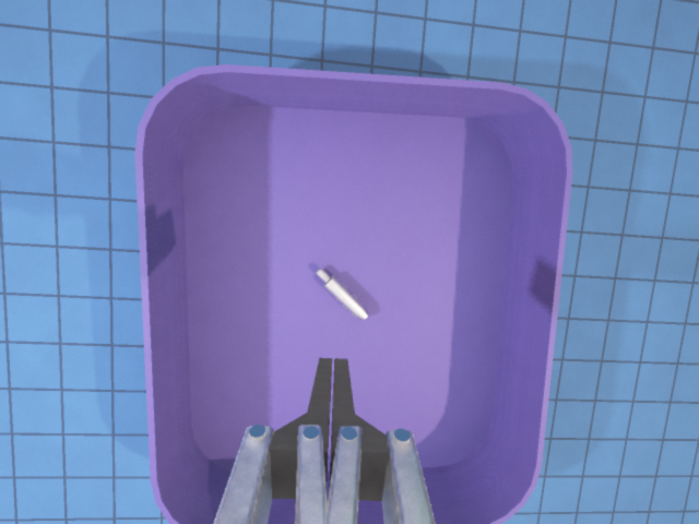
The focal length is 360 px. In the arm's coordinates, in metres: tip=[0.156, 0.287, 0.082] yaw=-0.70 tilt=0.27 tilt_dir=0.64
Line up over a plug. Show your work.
Plug: at (343, 295)
Where the gripper would land: (325, 301)
Error right in the image ≈ 0.013 m
Error up in the image ≈ 0.008 m
Image right, in the arm's axes = (cos(yaw), sin(yaw)) = (cos(-0.70), sin(-0.70)) = (0.765, -0.644)
Image up, in the arm's axes = (-sin(yaw), cos(yaw)) = (0.644, 0.765)
Move = error right × image right + error up × image up = 0.013 × (0.765, -0.644) + 0.008 × (0.644, 0.765) = (0.015, -0.002) m
New position = tip + move = (0.156, 0.287) + (0.015, -0.002) = (0.171, 0.285) m
Distance to move = √(0.015² + (-0.002)²) = 0.015 m
Already lined up (within 0.02 m)? 0.015 < 0.02, so yes
